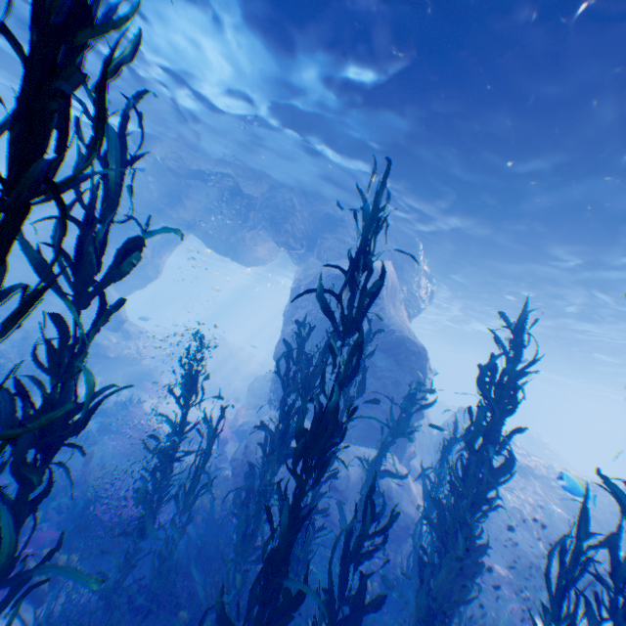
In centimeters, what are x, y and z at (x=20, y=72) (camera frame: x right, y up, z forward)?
(-1218, 999, 1302)

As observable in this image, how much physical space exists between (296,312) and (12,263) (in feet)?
54.1

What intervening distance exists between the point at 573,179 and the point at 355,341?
29.9ft

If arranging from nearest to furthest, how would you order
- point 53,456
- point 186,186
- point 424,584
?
1. point 53,456
2. point 424,584
3. point 186,186

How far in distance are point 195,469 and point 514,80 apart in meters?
10.5

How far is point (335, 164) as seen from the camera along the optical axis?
1186 centimetres

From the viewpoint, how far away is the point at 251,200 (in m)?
14.0

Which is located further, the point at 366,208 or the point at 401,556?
the point at 401,556

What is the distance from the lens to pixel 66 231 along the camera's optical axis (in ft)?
5.59

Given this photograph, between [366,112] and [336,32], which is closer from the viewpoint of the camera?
[336,32]

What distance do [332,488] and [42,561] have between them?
730 centimetres

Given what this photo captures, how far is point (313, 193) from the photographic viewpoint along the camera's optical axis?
14695 millimetres

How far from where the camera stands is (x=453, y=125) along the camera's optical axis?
8289mm

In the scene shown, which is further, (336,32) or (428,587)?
(336,32)

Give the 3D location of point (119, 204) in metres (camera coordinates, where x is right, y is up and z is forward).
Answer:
(-1.98, 1.11, 3.21)

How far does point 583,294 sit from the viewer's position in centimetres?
1562

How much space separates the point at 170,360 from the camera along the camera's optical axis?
92.6ft

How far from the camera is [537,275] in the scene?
15.2m

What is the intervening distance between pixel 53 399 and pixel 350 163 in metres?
11.3

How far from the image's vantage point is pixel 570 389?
5281cm

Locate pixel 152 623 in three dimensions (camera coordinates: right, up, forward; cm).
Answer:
(-306, -590, 595)

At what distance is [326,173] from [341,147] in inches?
79.2

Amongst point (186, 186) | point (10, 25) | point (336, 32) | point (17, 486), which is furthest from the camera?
point (186, 186)
